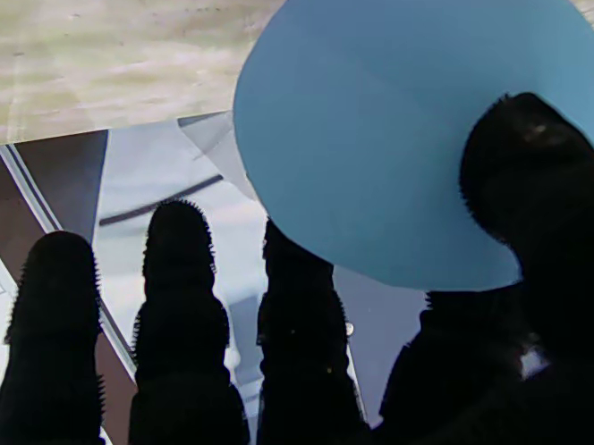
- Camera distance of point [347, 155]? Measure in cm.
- 9.9 centimeters
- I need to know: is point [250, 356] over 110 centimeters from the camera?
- No
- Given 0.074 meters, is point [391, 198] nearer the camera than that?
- No
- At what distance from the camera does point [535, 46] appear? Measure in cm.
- 9.2 centimeters
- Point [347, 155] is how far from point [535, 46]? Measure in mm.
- 42 millimeters
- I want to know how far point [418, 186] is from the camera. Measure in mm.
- 96 millimeters
